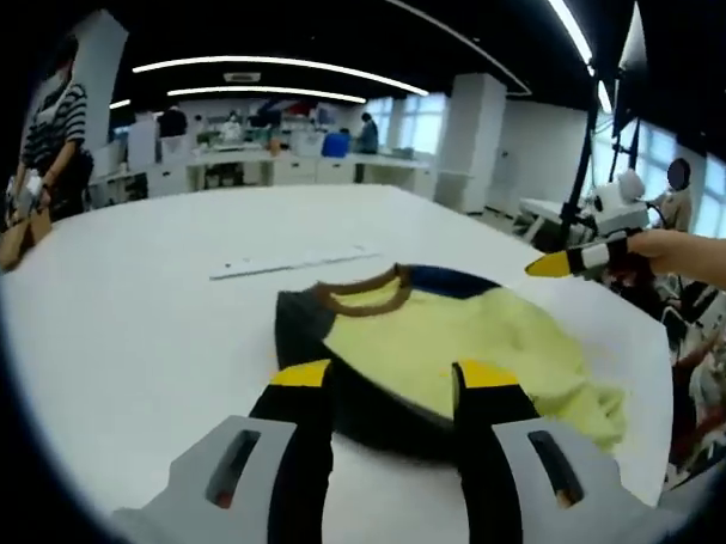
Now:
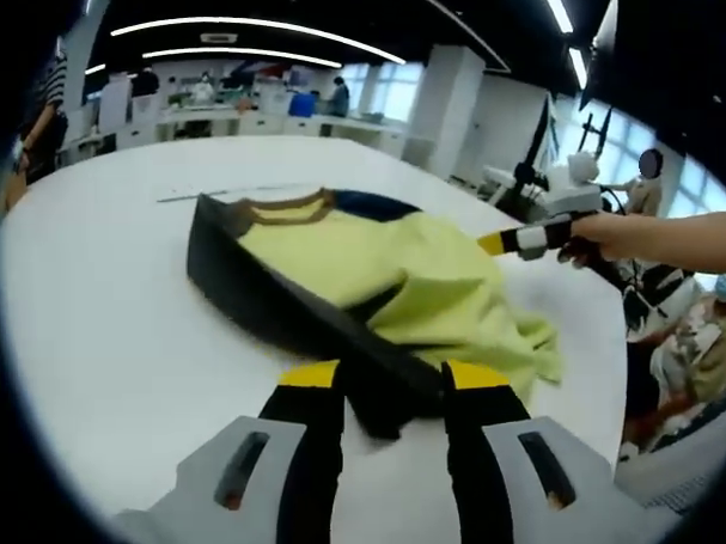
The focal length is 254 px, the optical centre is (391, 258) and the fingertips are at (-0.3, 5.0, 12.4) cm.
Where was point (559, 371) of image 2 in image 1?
[623, 428]
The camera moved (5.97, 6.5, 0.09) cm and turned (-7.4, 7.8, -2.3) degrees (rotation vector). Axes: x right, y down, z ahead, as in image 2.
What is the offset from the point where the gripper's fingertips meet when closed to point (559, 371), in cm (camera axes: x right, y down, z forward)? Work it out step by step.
Same point in image 1: (623, 428)
Lens distortion: too large to triangulate
Estimated depth ~ 18.7 cm
Right of the camera ~ 16.1 cm
Down from the camera ~ 10.8 cm
Offset = (right, down, depth) - fingertips = (16.1, 10.8, 18.7) - (-0.3, 5.0, 12.4) = (16.4, 5.8, 6.3) cm
Between the fingers? no
